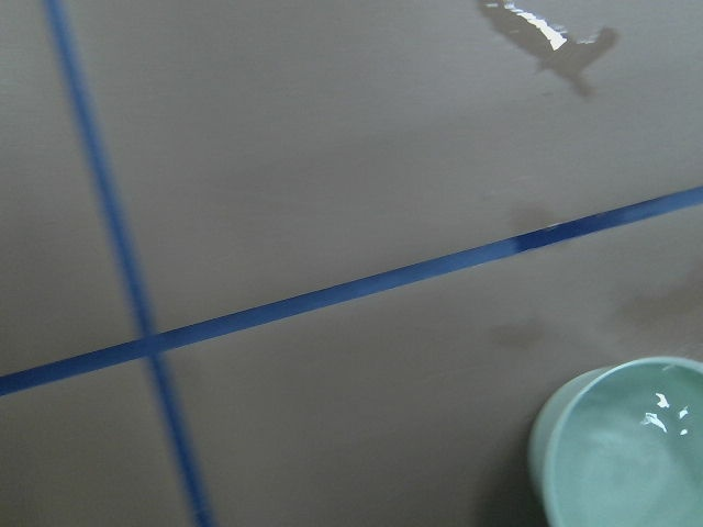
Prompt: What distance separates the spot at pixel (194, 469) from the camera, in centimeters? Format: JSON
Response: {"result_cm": 27.1}

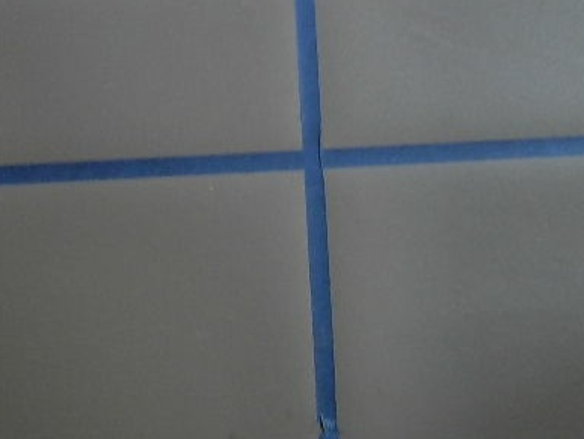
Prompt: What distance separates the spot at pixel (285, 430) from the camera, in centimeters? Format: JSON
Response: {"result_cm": 34.1}

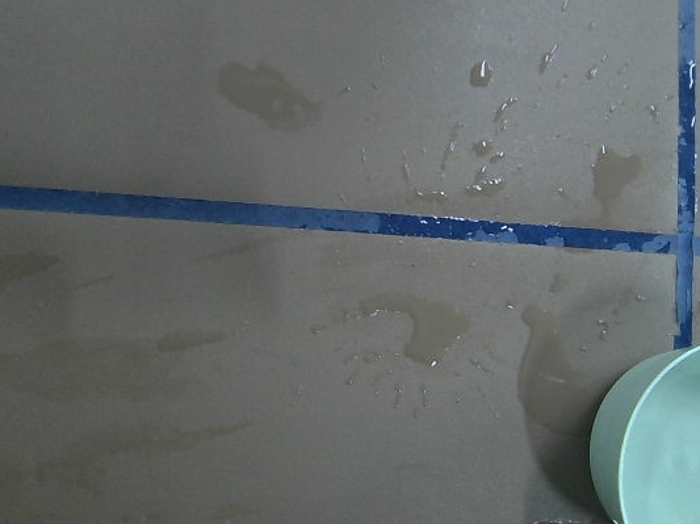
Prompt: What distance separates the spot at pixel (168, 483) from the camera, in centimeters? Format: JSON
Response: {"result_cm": 26.8}

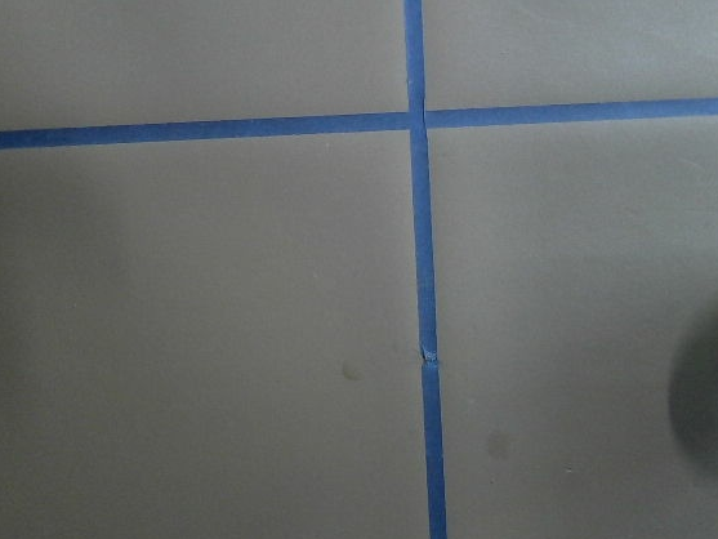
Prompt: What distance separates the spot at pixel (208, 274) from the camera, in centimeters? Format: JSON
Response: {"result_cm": 33.3}

